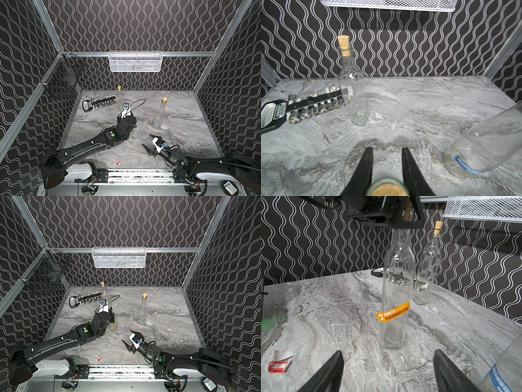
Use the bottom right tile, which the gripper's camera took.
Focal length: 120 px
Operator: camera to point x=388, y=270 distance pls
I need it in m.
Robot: 0.207
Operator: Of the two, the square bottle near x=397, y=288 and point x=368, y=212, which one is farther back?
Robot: square bottle near x=397, y=288
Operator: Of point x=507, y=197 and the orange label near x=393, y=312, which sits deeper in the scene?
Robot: point x=507, y=197
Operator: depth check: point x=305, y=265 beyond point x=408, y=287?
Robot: Yes.
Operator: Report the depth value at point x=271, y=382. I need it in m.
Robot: 0.211
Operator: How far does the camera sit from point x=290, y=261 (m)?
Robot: 0.522
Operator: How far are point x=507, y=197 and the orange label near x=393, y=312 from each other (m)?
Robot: 0.479
